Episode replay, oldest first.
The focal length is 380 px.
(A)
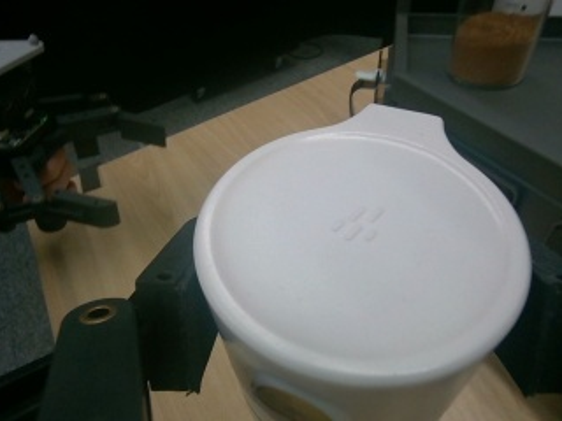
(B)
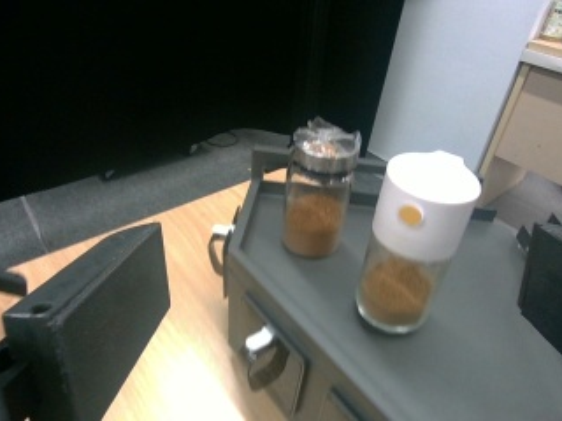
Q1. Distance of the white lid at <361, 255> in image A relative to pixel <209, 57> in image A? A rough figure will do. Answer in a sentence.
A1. Pixel <209, 57> in image A and the white lid at <361, 255> in image A sit about 172 cm from each other.

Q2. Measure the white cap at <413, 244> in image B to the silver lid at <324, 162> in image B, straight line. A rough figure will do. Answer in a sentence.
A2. The Euclidean distance from the white cap at <413, 244> in image B to the silver lid at <324, 162> in image B measures 10 cm.

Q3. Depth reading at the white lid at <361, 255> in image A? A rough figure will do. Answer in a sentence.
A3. The range from the camera to the white lid at <361, 255> in image A is 7 cm.

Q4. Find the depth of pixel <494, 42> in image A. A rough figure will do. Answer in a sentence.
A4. The camera is separated from pixel <494, 42> in image A by 26 cm.

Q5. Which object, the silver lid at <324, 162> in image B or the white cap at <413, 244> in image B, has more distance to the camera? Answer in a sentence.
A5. Of the silver lid at <324, 162> in image B and the white cap at <413, 244> in image B, the one with the larger depth is the silver lid.

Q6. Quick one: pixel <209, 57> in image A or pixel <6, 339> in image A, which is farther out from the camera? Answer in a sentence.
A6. Measured from the camera, the farther of pixel <6, 339> in image A and pixel <209, 57> in image A is pixel <209, 57> in image A.

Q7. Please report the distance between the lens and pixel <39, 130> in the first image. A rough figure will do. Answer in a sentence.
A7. The distance from the camera to pixel <39, 130> in the first image is 34 cm.

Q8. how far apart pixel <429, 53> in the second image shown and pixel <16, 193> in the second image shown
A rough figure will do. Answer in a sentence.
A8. As the crow flies, pixel <429, 53> in the second image shown to pixel <16, 193> in the second image shown is 171 cm.

